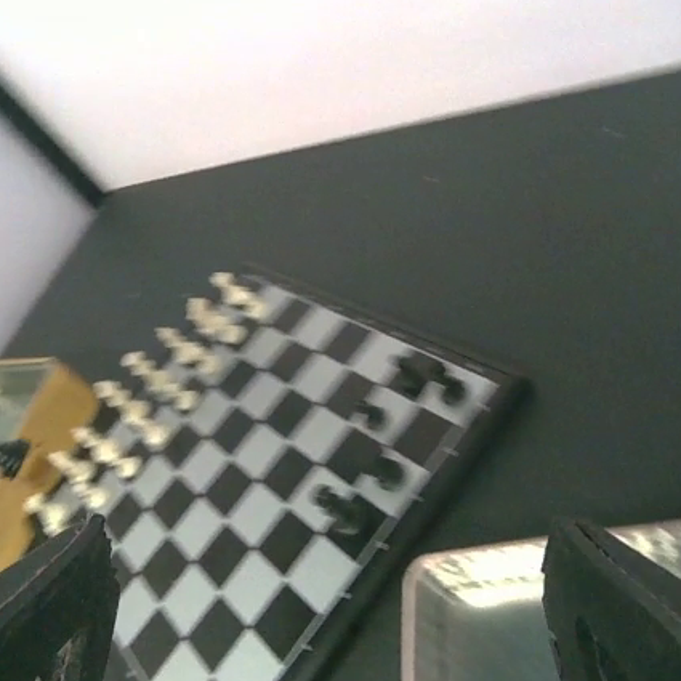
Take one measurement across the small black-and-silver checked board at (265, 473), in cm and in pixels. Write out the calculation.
Physical span ≈ 26.2 cm
Edges: (127, 659), (378, 321)
Apparent span = sqrt((378 - 127)^2 + (659 - 321)^2) = 421 px
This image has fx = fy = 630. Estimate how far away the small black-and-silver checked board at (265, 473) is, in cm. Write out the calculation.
Depth = focal length * physical span / apparent span = 630 * 26.2 / 421 = 39.2 cm
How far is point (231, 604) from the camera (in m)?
0.356
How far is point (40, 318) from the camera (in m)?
0.730
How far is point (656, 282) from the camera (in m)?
0.362
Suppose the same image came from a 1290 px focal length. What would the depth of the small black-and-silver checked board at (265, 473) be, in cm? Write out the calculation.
Depth = focal length * physical span / apparent span = 1290 * 26.2 / 421 = 80.3 cm
